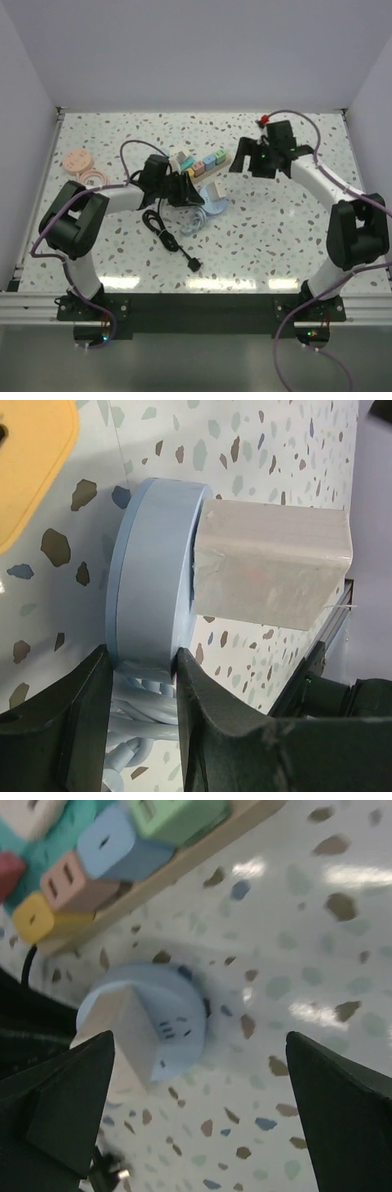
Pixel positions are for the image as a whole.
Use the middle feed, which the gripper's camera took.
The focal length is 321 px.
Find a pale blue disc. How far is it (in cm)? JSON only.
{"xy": [148, 563], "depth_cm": 11.7}
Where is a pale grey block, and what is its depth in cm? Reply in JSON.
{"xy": [270, 568], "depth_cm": 11.9}
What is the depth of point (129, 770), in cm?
22.8
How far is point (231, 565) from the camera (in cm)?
12.2
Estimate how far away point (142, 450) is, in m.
0.18
